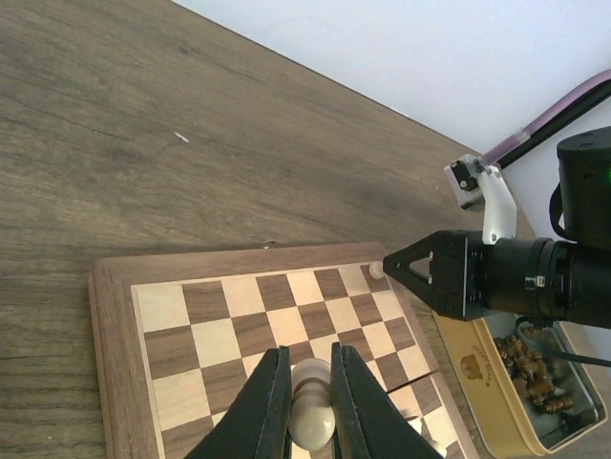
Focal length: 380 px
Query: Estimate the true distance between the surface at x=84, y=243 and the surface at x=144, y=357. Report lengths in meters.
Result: around 0.100 meters
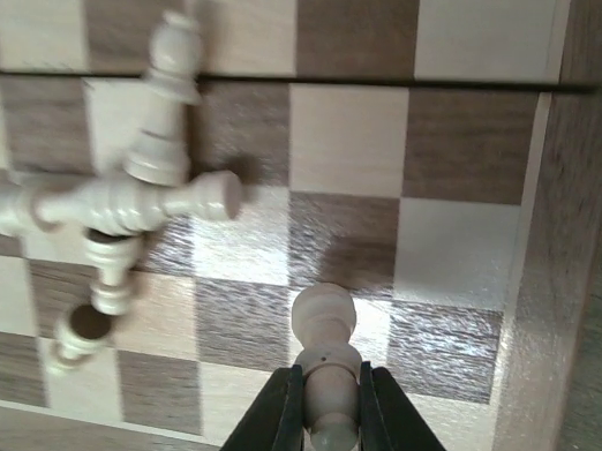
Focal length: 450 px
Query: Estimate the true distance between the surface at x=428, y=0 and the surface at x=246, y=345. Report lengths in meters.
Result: around 0.110 meters
